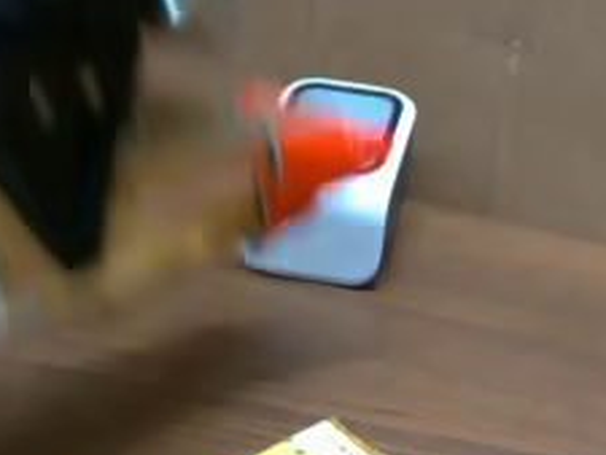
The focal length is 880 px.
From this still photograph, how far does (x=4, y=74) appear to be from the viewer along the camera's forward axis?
0.263 m

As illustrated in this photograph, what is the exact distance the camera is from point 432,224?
2.009ft

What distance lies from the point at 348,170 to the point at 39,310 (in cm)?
16.0

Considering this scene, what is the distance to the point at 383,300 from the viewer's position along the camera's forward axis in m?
0.510

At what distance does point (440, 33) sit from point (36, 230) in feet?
1.259

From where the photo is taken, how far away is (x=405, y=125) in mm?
547

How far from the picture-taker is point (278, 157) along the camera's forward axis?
37.0cm

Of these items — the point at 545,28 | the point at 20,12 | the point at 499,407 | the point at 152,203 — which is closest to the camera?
the point at 20,12

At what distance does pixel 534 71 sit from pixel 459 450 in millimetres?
299

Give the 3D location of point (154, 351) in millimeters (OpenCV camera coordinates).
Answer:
(-72, 63, 454)

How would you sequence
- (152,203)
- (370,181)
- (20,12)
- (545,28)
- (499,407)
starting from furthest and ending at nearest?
(545,28), (370,181), (499,407), (152,203), (20,12)

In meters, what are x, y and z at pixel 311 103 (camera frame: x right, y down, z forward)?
(0.008, -0.076, 0.561)

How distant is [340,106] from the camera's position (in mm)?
562

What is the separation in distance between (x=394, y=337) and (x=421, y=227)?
15.1 centimetres

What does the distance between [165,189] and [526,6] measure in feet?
1.101

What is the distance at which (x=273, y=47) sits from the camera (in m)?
0.669

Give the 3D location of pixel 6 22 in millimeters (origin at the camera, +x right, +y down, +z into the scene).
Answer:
(-79, -55, 262)

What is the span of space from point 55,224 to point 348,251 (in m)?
0.242

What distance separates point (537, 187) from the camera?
606mm

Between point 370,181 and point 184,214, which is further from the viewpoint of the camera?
point 370,181

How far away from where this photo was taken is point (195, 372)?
43.6 centimetres

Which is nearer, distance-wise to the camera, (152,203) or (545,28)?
(152,203)

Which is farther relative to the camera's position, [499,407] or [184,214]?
[499,407]
